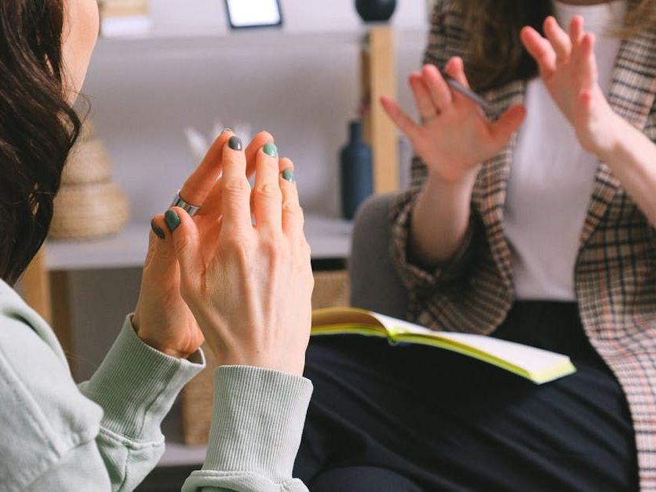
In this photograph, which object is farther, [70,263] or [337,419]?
[70,263]

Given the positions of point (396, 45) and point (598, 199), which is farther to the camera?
point (396, 45)

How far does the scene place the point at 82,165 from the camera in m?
2.02

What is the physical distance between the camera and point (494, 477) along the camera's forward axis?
104 centimetres

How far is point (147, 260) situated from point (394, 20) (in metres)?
1.60

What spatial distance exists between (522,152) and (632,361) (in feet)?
1.21

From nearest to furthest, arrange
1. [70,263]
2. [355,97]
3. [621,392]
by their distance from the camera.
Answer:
[621,392] → [70,263] → [355,97]

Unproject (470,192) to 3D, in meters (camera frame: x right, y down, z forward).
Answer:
(0.20, -0.08, 1.32)

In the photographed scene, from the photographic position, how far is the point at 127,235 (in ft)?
7.09

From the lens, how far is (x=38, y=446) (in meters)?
0.53

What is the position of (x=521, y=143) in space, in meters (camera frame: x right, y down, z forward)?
(0.28, -0.15, 1.35)

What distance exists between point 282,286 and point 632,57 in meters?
0.80

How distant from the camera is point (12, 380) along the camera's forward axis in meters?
0.52

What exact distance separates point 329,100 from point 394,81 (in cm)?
37

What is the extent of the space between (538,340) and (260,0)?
3.92 ft

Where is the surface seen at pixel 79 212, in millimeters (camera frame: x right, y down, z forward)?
(-544, -74, 2049)

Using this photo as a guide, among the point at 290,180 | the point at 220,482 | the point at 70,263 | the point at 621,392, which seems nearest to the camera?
the point at 220,482

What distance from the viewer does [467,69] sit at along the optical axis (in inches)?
55.8

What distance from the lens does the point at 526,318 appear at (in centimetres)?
125

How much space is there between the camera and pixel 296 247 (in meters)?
0.70

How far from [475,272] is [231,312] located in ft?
2.51

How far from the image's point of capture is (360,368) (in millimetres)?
1130
